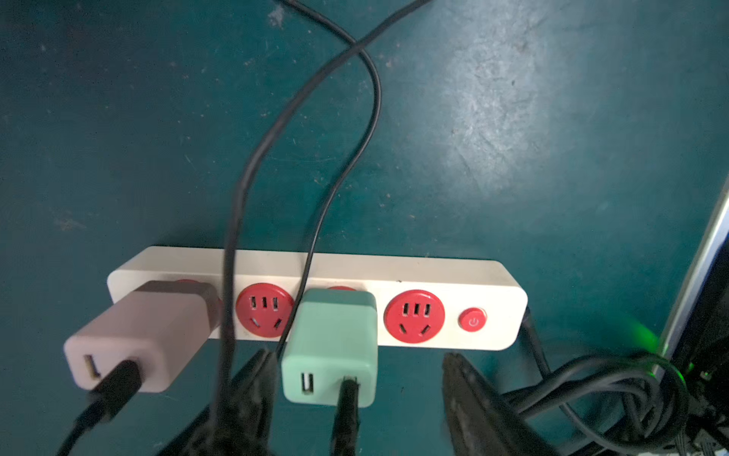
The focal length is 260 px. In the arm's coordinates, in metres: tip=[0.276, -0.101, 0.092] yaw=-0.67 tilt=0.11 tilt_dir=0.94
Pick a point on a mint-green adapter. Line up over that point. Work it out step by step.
Mint-green adapter: at (331, 339)
Spot straight below the gripper: (361, 341)
Error right in the picture ≈ -0.012 m
Error up in the picture ≈ -0.001 m
Picture right, in the arm's axes = (cos(yaw), sin(yaw)) = (cos(-0.67), sin(-0.67)) = (0.784, -0.621)
Picture up, in the arm's axes = (-sin(yaw), cos(yaw)) = (0.621, 0.784)
Move = error right × picture right + error up × picture up = -0.012 × (0.784, -0.621) + (-0.001) × (0.621, 0.784) = (-0.010, 0.007) m
Target = tip + move = (0.276, -0.101) + (-0.010, 0.007) = (0.266, -0.094) m
Length of the move = √((-0.010)² + 0.007²) = 0.012 m
Lined up before the move (within 0.02 m)? 0.012 < 0.02, so yes
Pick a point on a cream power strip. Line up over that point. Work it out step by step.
Cream power strip: at (434, 276)
Spot straight below the gripper: (361, 341)
Error right in the picture ≈ 0.044 m
Error up in the picture ≈ -0.001 m
Picture right, in the arm's axes = (cos(yaw), sin(yaw)) = (cos(-0.67), sin(-0.67)) = (0.784, -0.621)
Picture up, in the arm's axes = (-sin(yaw), cos(yaw)) = (0.621, 0.784)
Move = error right × picture right + error up × picture up = 0.044 × (0.784, -0.621) + (-0.001) × (0.621, 0.784) = (0.034, -0.028) m
Target = tip + move = (0.276, -0.101) + (0.034, -0.028) = (0.310, -0.129) m
Length of the move = √(0.034² + (-0.028)²) = 0.044 m
Lined up before the move (within 0.02 m)? 0.044 ≥ 0.02, so no
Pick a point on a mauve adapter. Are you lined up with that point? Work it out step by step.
Mauve adapter: at (145, 335)
Spot straight below the gripper: (361, 341)
Error right in the picture ≈ -0.089 m
Error up in the picture ≈ 0.004 m
Picture right, in the arm's axes = (cos(yaw), sin(yaw)) = (cos(-0.67), sin(-0.67)) = (0.784, -0.621)
Picture up, in the arm's axes = (-sin(yaw), cos(yaw)) = (0.621, 0.784)
Move = error right × picture right + error up × picture up = -0.089 × (0.784, -0.621) + 0.004 × (0.621, 0.784) = (-0.067, 0.058) m
Target = tip + move = (0.276, -0.101) + (-0.067, 0.058) = (0.209, -0.043) m
Length of the move = √((-0.067)² + 0.058²) = 0.089 m
Lined up (within 0.02 m)? 0.089 ≥ 0.02, so no
